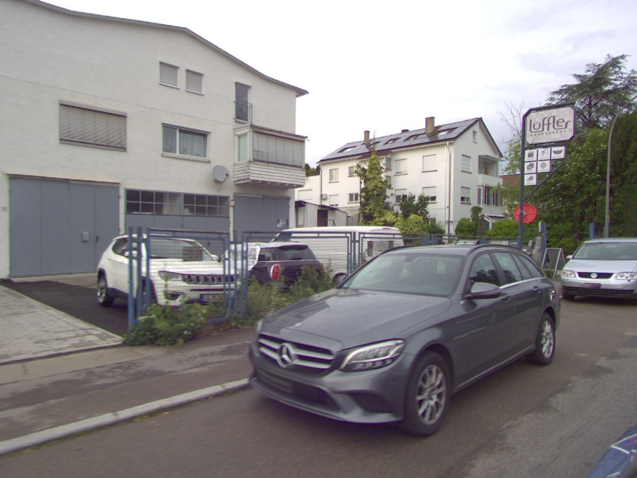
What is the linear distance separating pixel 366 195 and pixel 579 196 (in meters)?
15.6

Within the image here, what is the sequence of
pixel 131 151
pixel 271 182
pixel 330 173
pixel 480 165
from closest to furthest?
pixel 131 151 < pixel 271 182 < pixel 480 165 < pixel 330 173

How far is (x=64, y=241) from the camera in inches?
592

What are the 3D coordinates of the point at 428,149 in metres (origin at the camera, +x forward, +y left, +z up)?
(39.16, -9.92, 7.78)

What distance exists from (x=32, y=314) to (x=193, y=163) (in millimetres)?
12473

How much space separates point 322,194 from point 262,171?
27711 mm

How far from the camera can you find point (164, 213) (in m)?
17.9

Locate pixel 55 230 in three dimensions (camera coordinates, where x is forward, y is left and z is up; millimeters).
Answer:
(14789, 9679, 294)

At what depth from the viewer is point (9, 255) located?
13794 mm

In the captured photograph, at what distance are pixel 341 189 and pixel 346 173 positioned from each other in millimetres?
1770

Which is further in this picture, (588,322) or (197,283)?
(588,322)

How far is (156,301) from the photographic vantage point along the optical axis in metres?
7.04

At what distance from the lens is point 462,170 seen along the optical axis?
1508 inches

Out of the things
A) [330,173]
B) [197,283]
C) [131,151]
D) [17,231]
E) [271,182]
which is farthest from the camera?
[330,173]

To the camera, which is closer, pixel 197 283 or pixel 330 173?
pixel 197 283

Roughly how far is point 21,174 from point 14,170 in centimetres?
25

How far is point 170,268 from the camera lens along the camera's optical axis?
7053mm

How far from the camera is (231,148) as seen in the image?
2045 cm

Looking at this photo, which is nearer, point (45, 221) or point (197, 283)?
point (197, 283)

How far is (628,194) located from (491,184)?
53.5ft

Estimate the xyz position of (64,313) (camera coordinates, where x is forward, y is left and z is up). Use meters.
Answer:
(7.59, 4.78, -1.35)

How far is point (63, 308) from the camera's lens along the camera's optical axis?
26.7 ft

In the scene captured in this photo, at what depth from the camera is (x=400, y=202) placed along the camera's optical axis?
37.9 meters
